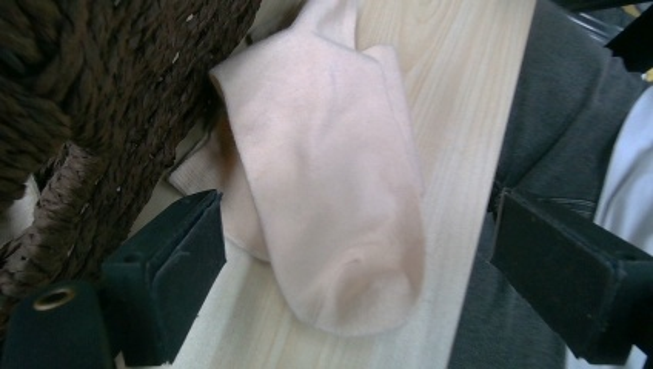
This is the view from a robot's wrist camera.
Q: camera to the sock at x=331, y=200 distance pls
A: Roughly 6.5 inches
Q: Now find how far the sock at x=331, y=200 is from the spot at x=173, y=131.
A: Roughly 3.1 inches
Q: Estimate, in the real 3D scene, the distance from the spot at x=2, y=174 to the basket wall at x=99, y=93.
A: Roughly 1.1 inches
Q: The spot at x=2, y=174: less than 1.3 inches from camera?
A: No
Q: What's the depth to the basket wall at x=99, y=93?
A: Roughly 3.2 inches
